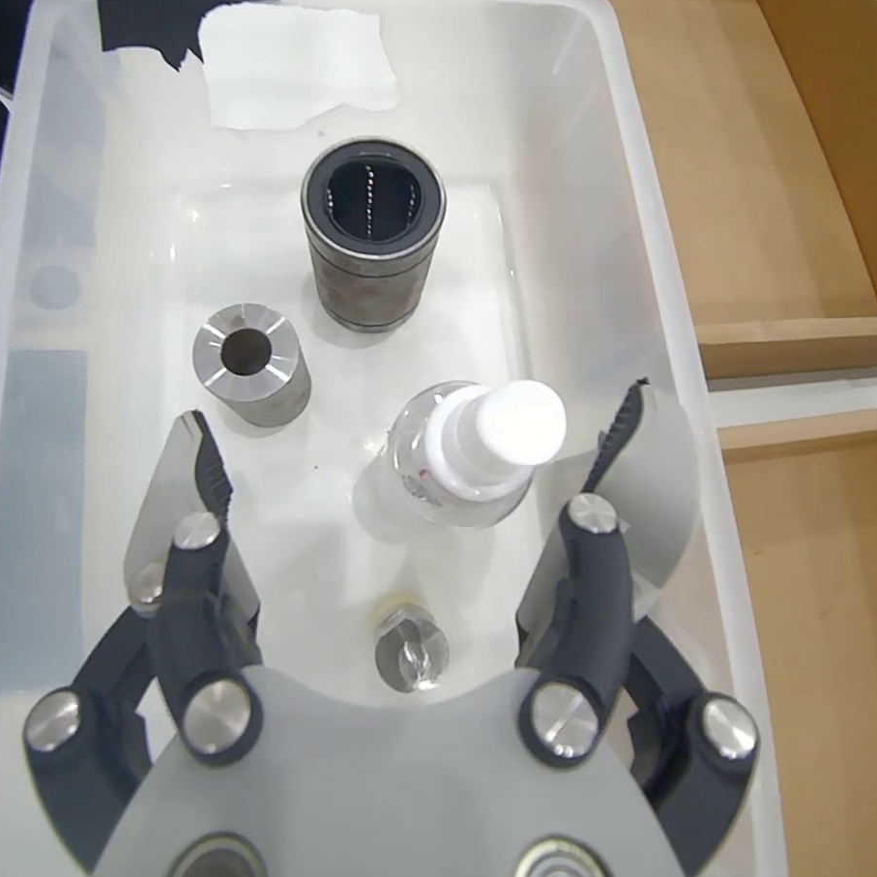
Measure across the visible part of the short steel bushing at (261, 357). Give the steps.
True size ~ 3.7 cm
Edges: (223, 403), (290, 323)
Size in the image = sqrt((290 - 223)**2 + (403 - 323)**2) = 104 px
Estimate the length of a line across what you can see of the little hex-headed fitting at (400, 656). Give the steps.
True size ~ 2.4 cm
Edges: (379, 672), (440, 629)
Size in the image = sqrt((440 - 379)**2 + (672 - 629)**2) = 75 px
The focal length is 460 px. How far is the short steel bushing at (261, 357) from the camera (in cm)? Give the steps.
Distance from the camera = focal length * true size / size in the image = 460 * 3.7 / 104 = 16.4 cm
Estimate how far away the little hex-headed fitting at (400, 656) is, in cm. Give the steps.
Distance from the camera = focal length * true size / size in the image = 460 * 2.4 / 75 = 14.7 cm
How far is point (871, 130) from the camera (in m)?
0.244
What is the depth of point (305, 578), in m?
0.198
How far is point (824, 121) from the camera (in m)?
0.270
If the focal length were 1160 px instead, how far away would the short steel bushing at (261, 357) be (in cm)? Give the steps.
Distance from the camera = focal length * true size / size in the image = 1160 * 3.7 / 104 = 41.3 cm
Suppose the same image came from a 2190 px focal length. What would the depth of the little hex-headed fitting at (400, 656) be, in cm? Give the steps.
Distance from the camera = focal length * true size / size in the image = 2190 * 2.4 / 75 = 70.1 cm
